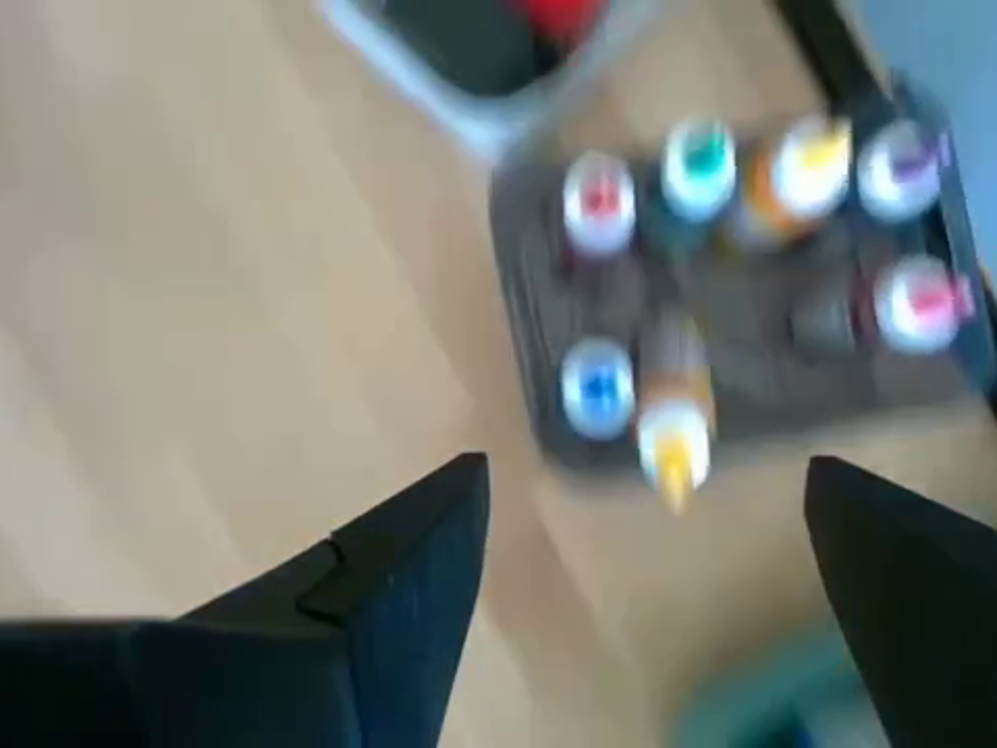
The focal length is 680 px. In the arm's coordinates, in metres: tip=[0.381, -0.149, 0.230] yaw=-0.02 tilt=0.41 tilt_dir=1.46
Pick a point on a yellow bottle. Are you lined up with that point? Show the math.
Yellow bottle: at (676, 424)
Going straight down, the gripper lands at: (603, 438)
Gap right in the image ≈ 0.027 m
Gap up in the image ≈ 0.005 m
Image right, in the arm's axes = (cos(yaw), sin(yaw)) = (cos(-0.02), sin(-0.02)) = (1.000, -0.020)
Image up, in the arm's axes = (-sin(yaw), cos(yaw)) = (0.020, 1.000)
Move = gap right × image right + gap up × image up = 0.027 × (1.000, -0.020) + 0.005 × (0.020, 1.000) = (0.027, 0.004) m
Target = tip + move = (0.381, -0.149) + (0.027, 0.004) = (0.408, -0.145) m
Distance to move = √(0.027² + 0.004²) = 0.027 m
Lined up (within 0.02 m)? 0.027 ≥ 0.02, so no
